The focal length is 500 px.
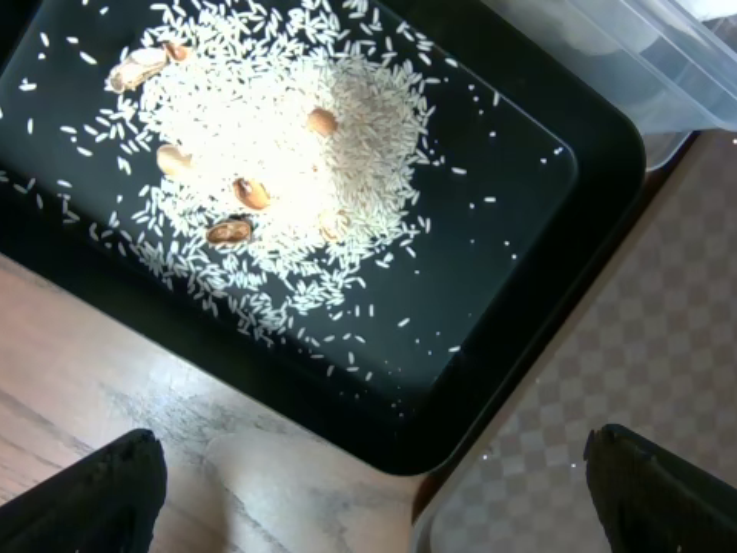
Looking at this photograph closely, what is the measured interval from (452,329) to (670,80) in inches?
5.59

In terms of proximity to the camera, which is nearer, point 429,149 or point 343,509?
point 429,149

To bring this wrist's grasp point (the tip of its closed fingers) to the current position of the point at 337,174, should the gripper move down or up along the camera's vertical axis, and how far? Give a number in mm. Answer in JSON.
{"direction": "up", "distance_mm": 82}

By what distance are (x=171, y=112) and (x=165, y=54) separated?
2.5 centimetres

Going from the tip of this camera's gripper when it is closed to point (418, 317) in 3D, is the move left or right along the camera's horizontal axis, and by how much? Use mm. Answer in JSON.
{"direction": "right", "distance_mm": 26}

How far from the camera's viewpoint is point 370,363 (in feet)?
0.84

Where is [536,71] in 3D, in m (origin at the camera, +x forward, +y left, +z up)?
(0.212, -0.072, 0.087)

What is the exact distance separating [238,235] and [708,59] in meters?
0.19

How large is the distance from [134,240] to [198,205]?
35 millimetres

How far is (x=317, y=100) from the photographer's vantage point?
0.23 metres

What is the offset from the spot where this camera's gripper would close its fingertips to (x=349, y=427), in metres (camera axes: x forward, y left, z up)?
(0.145, 0.009, -0.039)

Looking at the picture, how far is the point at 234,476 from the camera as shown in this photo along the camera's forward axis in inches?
10.39

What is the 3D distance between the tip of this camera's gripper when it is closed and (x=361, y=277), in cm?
15.6

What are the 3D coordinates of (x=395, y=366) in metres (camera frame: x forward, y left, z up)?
(0.257, -0.014, -0.046)

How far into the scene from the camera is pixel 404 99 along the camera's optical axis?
0.23m

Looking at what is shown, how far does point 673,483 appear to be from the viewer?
0.07 metres

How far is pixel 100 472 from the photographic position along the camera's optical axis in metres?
0.08

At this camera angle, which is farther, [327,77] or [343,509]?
[343,509]

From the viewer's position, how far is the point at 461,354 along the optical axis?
0.26 m

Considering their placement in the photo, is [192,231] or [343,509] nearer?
[192,231]

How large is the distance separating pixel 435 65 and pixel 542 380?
0.17 m

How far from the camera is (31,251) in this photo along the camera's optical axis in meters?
0.21

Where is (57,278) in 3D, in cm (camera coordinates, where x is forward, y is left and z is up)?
(20.6, 12.9, -0.1)

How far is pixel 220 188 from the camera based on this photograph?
0.23 metres

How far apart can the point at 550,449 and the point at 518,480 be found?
0.081 ft
